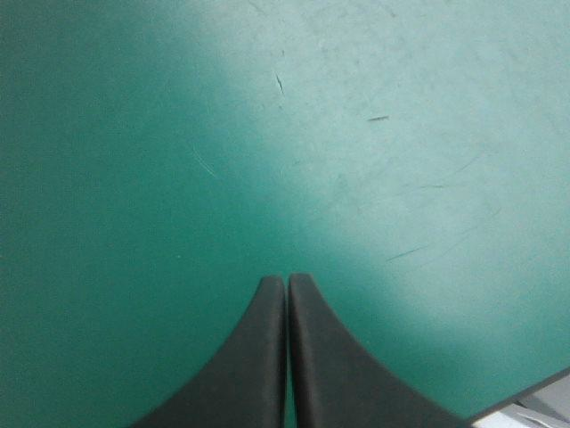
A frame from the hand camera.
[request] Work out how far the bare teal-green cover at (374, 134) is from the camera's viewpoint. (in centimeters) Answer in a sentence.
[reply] The camera sees the bare teal-green cover at (374, 134) at a depth of 19.7 centimeters.
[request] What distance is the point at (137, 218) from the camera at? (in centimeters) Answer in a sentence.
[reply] From the viewpoint of this photo, the point at (137, 218) is 20.9 centimeters away.
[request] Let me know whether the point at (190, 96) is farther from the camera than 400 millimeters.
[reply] No.
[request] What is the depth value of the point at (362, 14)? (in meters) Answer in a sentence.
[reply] The point at (362, 14) lies at roughly 0.207 meters from the camera.
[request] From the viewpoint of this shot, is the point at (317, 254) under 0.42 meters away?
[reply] Yes.
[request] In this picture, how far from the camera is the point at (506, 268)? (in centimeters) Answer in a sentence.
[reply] The range from the camera to the point at (506, 268) is 17.9 centimeters.
